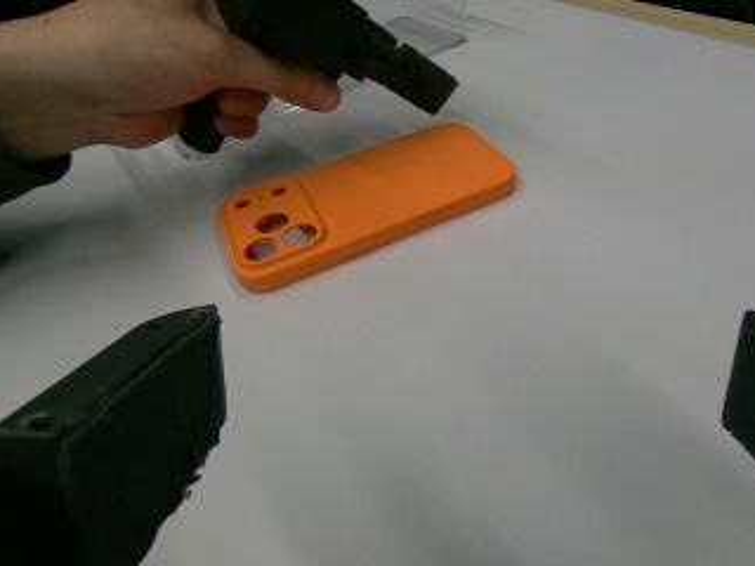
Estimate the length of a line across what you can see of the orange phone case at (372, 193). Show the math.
True size: about 15.1 cm
Endpoints: (228, 251), (491, 146)
Size in the image = sqrt((491 - 228)^2 + (251 - 146)^2) = 283 px
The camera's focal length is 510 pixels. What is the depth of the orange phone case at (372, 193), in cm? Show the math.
Depth = focal length * true size / size in the image = 510 * 15.1 / 283 = 27.2 cm
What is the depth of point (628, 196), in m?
0.260
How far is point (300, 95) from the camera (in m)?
0.268
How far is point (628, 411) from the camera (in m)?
0.178
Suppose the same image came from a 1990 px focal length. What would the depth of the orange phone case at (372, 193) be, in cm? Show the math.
Depth = focal length * true size / size in the image = 1990 * 15.1 / 283 = 106.2 cm
